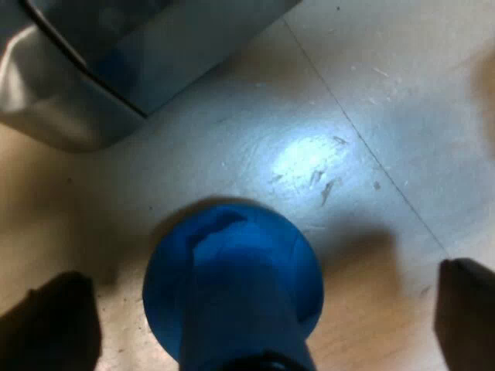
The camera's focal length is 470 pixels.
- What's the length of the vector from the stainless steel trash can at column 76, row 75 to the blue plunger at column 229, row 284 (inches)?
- Approximately 2.0 in.
